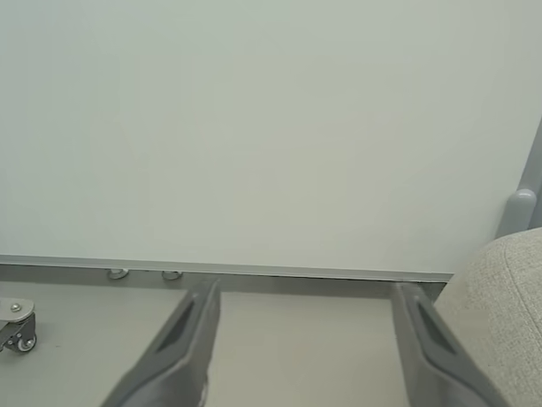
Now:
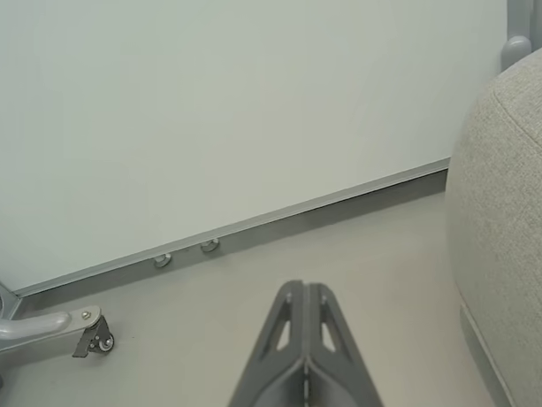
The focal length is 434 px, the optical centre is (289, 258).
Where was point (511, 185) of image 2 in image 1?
[501, 358]
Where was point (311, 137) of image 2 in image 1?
[309, 211]
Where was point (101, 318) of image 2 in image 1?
[30, 316]
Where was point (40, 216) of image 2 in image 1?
[7, 189]
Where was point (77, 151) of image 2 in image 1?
[72, 142]
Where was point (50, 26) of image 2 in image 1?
[93, 16]
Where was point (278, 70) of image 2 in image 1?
[300, 140]
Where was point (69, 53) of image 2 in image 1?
[102, 48]
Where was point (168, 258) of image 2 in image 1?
[124, 273]
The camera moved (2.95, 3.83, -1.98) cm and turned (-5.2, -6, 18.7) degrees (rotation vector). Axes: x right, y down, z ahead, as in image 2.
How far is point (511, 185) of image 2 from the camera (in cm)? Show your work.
Match in image 1: (501, 358)
Lens distortion: small
Corrected for the turn = (501, 358) rotated by (5.2, 6, -18.7) degrees = (574, 239)
Shift in x = 574 - 511 = 63 px
Pixels from centre = 574 - 289 = 285 px
Depth = (focal length · move right - pixels from centre · move ahead) / shift = (434 · 2.95 - 285 · (-1.98)) / 63 = (1280.3 - (-564.3)) / 63 = 1844.6 / 63 = 29.3 cm
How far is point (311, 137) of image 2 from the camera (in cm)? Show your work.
Match in image 1: (309, 211)
Lens distortion: small
Corrected for the turn = (309, 211) rotated by (5.2, 6, -18.7) degrees = (332, 159)
Shift in y = 159 - 137 = 22 px
Pixels from centre = 159 - 258 = -99 px
Depth = (focal length · move down - pixels from centre · move ahead) / shift = (434 · 3.83 - (-99) · (-1.98)) / 22 = (1662.22 - 196.02) / 22 = 1466.2 / 22 = 66.6 cm
